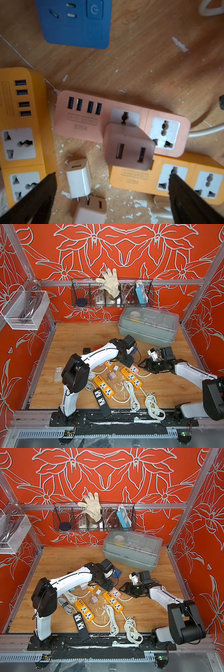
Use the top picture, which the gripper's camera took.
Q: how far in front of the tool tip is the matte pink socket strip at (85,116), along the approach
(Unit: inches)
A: about 2.3 inches
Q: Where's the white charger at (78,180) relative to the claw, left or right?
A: left
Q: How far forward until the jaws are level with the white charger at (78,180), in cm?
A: about 4.0 centimetres
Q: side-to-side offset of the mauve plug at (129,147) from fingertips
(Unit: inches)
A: right 0.6 inches
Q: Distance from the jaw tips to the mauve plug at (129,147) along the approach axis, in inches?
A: about 0.6 inches
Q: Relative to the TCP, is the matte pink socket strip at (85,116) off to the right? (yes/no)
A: no
